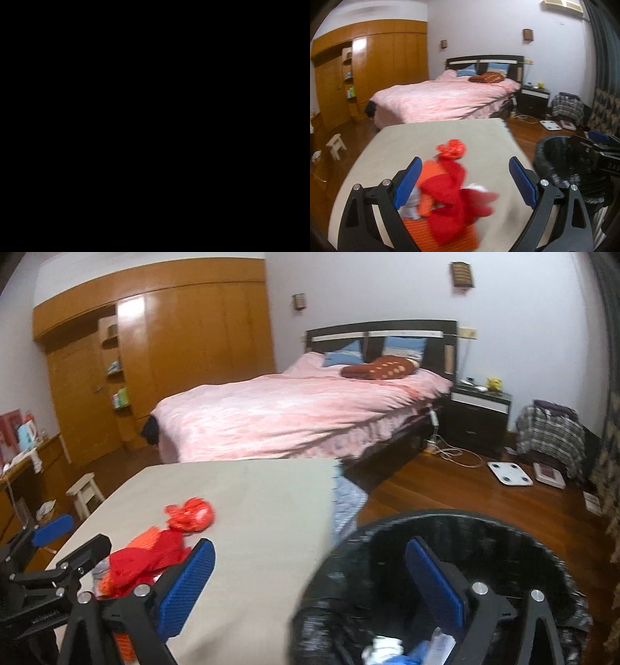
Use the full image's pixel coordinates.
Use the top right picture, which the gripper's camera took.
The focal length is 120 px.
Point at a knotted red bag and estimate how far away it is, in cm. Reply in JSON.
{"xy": [452, 148], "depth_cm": 31.0}
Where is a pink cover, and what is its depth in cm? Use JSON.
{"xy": [445, 99], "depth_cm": 82.7}
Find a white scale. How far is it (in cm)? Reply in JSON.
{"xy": [550, 125], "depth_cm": 148.1}
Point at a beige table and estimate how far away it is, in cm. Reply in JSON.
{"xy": [407, 147], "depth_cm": 36.8}
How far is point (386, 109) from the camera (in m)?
0.845
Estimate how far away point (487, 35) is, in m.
1.944
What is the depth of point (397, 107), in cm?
71.8
